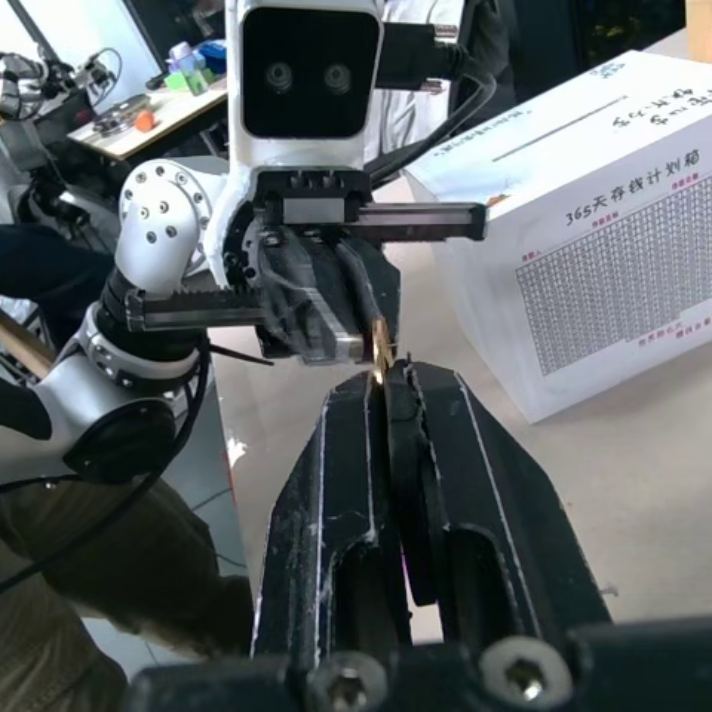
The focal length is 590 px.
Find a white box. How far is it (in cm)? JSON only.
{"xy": [629, 184], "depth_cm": 28.1}
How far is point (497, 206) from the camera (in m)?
0.288
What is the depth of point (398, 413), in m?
0.077
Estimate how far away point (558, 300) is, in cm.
30.8
